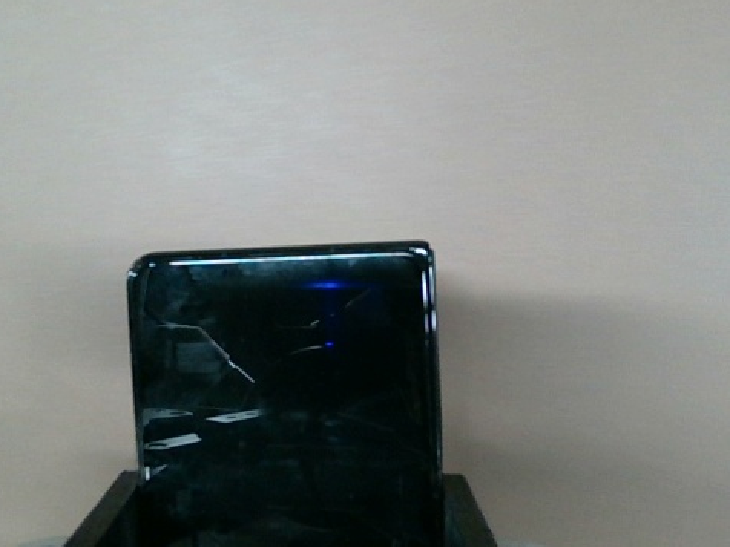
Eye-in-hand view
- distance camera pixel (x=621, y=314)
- It's about 0.208 m away.
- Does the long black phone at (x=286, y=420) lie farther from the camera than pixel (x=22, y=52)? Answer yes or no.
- No
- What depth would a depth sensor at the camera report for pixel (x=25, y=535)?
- The camera is 0.204 m from pixel (x=25, y=535).
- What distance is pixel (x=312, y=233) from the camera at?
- 0.199 m or so.
